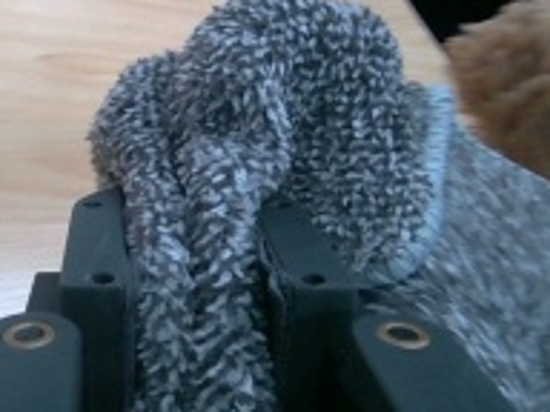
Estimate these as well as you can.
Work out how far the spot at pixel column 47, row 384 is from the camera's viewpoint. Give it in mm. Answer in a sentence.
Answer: The depth of the spot at pixel column 47, row 384 is 62 millimetres.
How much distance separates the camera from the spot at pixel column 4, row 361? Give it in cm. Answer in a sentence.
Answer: The spot at pixel column 4, row 361 has a depth from the camera of 6.5 centimetres.
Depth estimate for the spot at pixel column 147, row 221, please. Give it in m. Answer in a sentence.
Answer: The z-distance from the camera to the spot at pixel column 147, row 221 is 0.094 metres.
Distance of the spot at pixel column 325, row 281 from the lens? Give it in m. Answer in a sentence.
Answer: The spot at pixel column 325, row 281 appears at a camera distance of 0.084 metres.
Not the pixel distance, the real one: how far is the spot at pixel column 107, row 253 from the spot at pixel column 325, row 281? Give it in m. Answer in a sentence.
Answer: The segment joining the spot at pixel column 107, row 253 and the spot at pixel column 325, row 281 has a length of 0.030 metres.
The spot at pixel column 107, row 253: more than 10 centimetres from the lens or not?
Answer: no
